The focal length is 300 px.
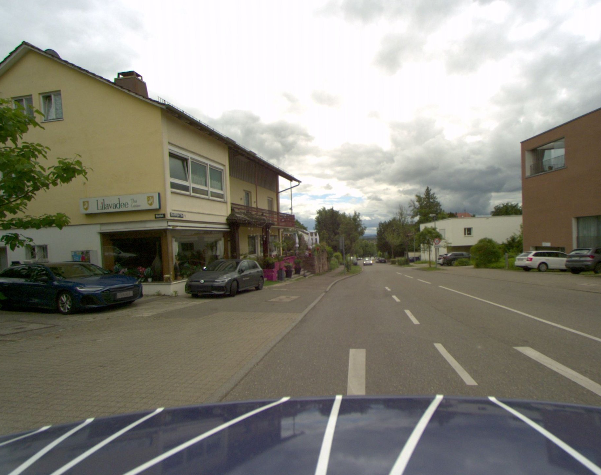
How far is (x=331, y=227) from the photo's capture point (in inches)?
2818

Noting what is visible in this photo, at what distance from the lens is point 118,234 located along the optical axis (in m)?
12.6

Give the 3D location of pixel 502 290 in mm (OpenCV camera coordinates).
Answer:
(8432, 2208, 11304)

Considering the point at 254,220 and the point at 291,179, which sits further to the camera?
the point at 291,179

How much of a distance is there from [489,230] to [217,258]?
45.7 meters

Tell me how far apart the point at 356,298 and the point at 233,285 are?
469 cm

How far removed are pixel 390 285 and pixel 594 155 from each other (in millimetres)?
18021

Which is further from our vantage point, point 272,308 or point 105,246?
point 105,246

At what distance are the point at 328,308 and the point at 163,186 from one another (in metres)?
7.68

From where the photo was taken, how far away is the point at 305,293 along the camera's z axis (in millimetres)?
13564

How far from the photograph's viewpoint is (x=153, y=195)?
1201 centimetres

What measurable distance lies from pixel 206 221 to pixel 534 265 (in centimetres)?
2028

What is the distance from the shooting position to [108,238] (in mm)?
13175

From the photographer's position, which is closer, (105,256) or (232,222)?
(105,256)

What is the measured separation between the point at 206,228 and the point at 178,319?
6.41 meters

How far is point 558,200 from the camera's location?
21.3m

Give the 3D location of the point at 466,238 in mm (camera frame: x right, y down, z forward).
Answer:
(27855, 86, 46273)

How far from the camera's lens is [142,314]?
9.38 meters

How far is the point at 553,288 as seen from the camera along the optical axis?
37.2 ft

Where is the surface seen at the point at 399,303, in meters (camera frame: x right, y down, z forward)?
(3.30, 2.15, 9.34)

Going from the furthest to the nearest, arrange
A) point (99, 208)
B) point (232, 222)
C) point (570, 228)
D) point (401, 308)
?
1. point (570, 228)
2. point (232, 222)
3. point (99, 208)
4. point (401, 308)

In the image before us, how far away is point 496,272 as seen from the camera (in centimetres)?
2014

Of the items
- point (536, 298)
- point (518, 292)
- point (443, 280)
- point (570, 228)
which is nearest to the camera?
point (536, 298)
